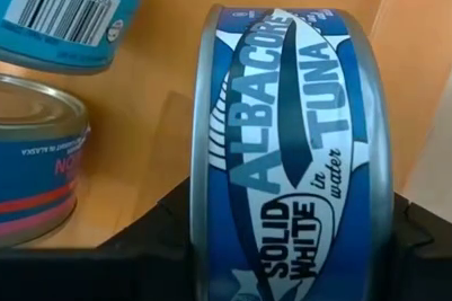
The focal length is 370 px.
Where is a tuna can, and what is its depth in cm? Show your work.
Pixel: (290, 217)
Opposite edges: (192, 155), (390, 160)
Size in the image = sqrt((390 - 192)**2 + (160 - 155)**2) = 198 px
Physical size ~ 3.5 cm
Depth = focal length * physical size / size in the image = 370 * 3.5 / 198 = 6.5 cm
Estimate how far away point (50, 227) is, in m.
0.135
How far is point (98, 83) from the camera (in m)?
0.169
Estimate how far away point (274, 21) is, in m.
0.078
